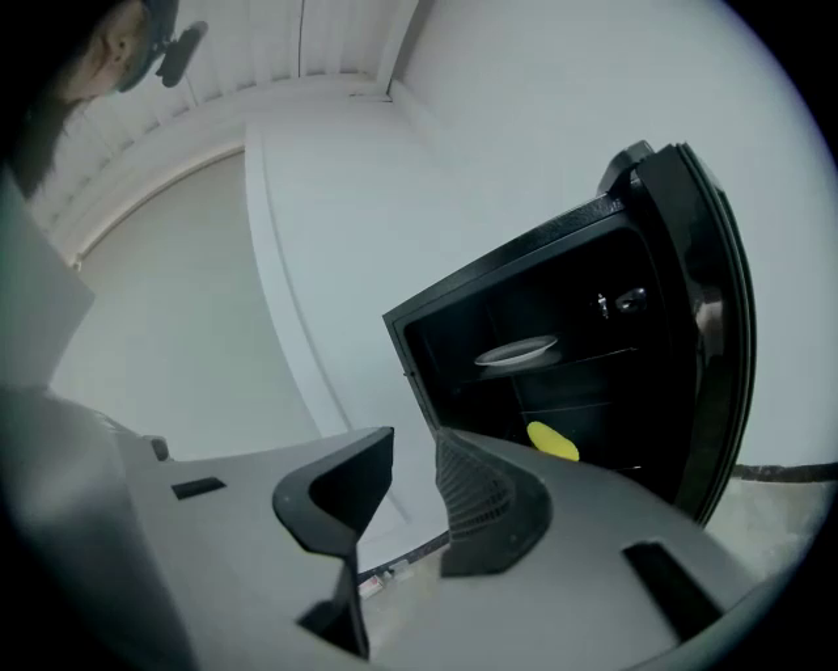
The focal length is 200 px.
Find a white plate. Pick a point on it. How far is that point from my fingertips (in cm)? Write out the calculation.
Where the fingertips would meet: at (407, 425), depth ≈ 10.7 cm
White plate: at (516, 353), depth ≈ 36.2 cm
Forward = object depth - fingertip depth = 36.2 - 10.7 = 25.5 cm
Right of the fingertips ≈ 19.5 cm
Down from the fingertips ≈ -1.2 cm
Distance = sqrt(forward^2 + right^2 + down^2) = sqrt(25.5^2 + 19.5^2 + (-1.2)^2) = 32.1 cm
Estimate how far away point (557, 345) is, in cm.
31.9
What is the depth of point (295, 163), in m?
0.69
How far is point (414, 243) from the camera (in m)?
0.81
